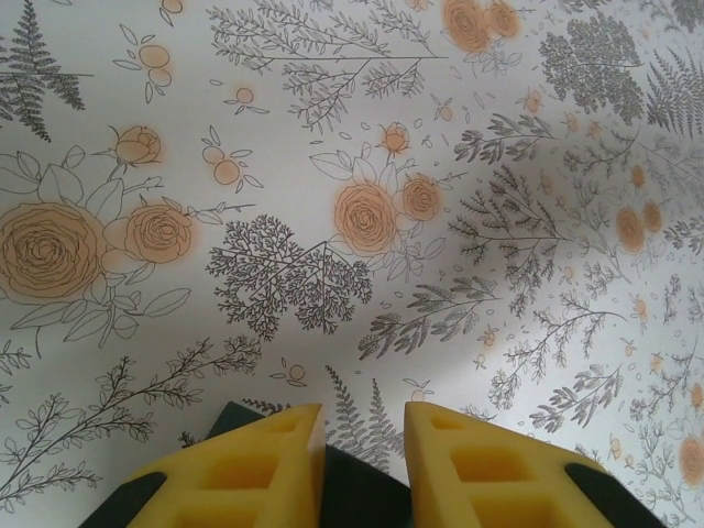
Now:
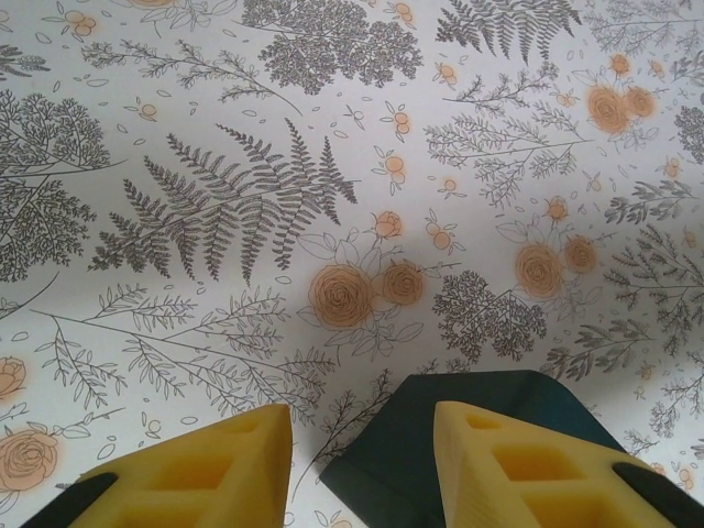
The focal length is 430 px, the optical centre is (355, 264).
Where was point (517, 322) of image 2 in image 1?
[332, 284]
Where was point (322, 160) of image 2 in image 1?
[19, 34]
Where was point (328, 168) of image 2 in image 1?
[30, 50]
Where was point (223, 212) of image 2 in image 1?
out of view
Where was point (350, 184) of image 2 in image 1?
[72, 78]
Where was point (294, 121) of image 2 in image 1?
out of view
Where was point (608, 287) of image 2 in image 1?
[453, 238]
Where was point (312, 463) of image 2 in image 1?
out of view
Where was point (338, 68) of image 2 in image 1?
out of view
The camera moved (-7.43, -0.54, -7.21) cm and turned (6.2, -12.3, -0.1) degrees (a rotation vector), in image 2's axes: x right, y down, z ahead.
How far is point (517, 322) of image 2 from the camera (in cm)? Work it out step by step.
Same point in image 1: (332, 284)
Lens distortion: small
Corrected for the turn = (332, 284) rotated by (-6.2, 12.3, 0.1) degrees = (425, 332)
Shift in x = 425 − 517 = -92 px
Pixels from centre = 425 − 355 = 70 px
Depth = (focal length × move right − pixels from centre × move ahead) ÷ shift = (430 × (-7.43) − 70 × (-7.21)) ÷ (-92) = (-3194.9 − (-504.7)) ÷ (-92) = -2690.2 ÷ (-92) = 29.2 cm
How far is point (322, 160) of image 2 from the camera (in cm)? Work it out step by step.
Same point in image 1: (19, 34)
Lens distortion: small
Corrected for the turn = (19, 34) rotated by (-6.2, 12.3, 0.1) degrees = (159, 114)
Shift in x = 159 − 322 = -163 px
Pixels from centre = 159 − 355 = -196 px
Depth = (focal length × move right − pixels from centre × move ahead) ÷ shift = (430 × (-7.43) − (-196) × (-7.21)) ÷ (-163) = (-3194.9 − 1413.16) ÷ (-163) = -4608.06 ÷ (-163) = 28.3 cm
